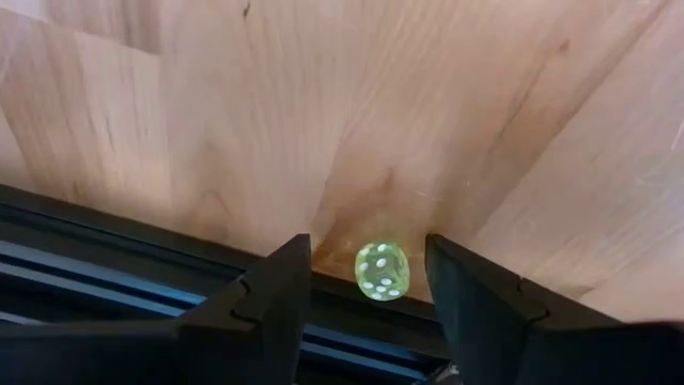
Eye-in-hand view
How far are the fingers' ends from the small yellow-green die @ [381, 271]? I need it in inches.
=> 0.3 in
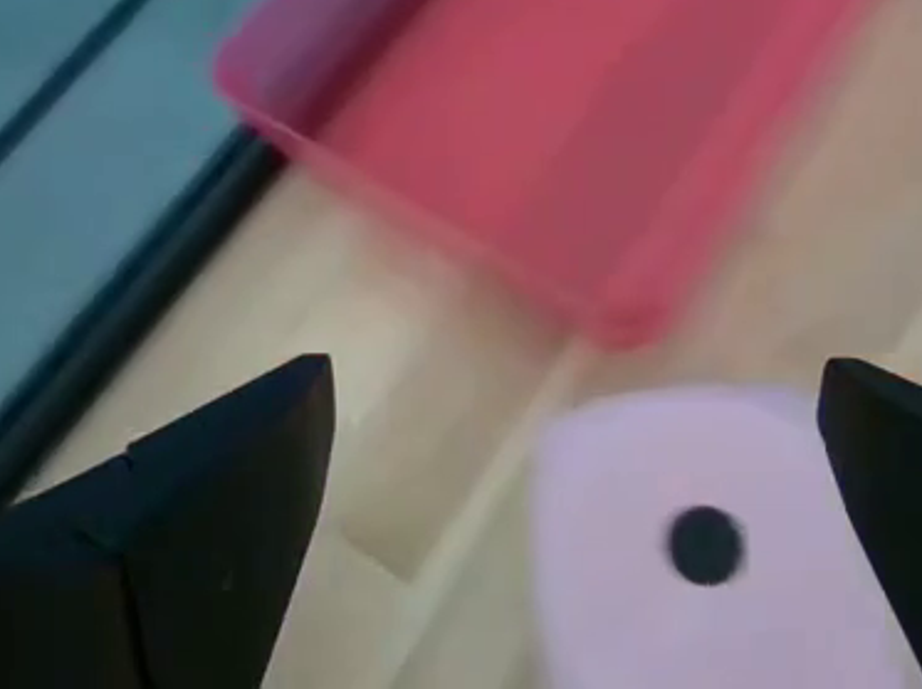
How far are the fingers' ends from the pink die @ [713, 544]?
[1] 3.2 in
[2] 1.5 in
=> 1
